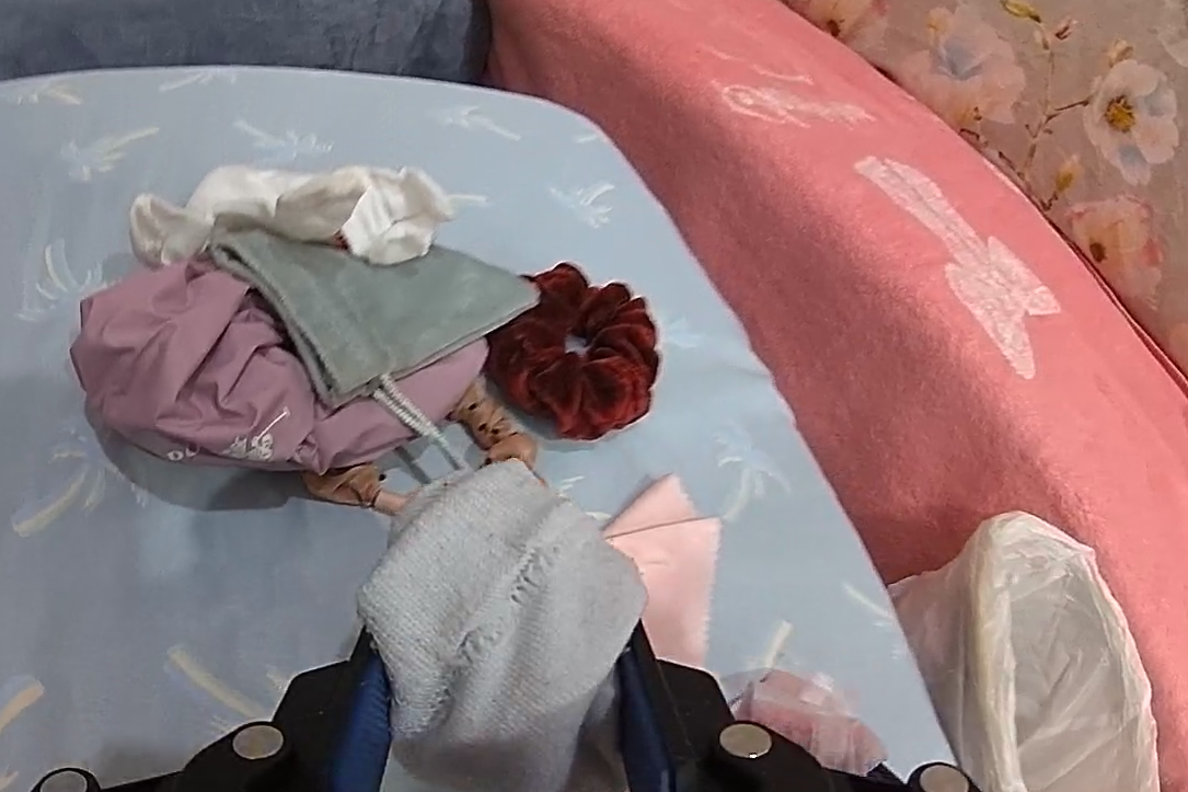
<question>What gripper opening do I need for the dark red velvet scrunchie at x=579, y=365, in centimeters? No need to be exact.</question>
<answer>approx. 6 centimeters</answer>
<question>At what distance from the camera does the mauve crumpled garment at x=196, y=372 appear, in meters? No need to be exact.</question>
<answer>approx. 0.17 meters</answer>
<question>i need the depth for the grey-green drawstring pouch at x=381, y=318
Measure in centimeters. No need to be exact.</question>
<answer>approx. 21 centimeters</answer>
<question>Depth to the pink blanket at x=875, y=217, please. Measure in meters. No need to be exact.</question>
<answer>approx. 0.40 meters</answer>
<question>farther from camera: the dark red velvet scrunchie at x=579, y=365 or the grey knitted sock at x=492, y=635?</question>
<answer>the dark red velvet scrunchie</answer>
